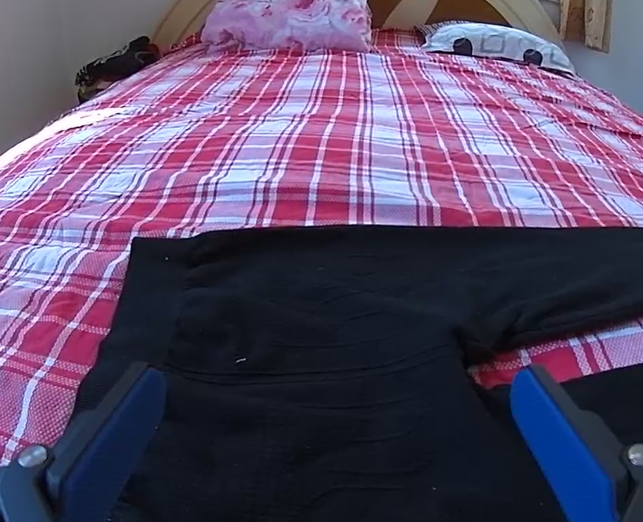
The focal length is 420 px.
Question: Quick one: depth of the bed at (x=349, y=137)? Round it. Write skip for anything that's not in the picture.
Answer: 22 inches

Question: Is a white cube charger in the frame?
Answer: No

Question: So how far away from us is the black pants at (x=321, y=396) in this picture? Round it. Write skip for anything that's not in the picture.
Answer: 9 inches

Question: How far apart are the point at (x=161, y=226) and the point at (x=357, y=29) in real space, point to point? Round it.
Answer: 40 inches

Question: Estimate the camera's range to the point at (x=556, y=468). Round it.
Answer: 3 inches

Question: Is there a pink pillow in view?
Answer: Yes

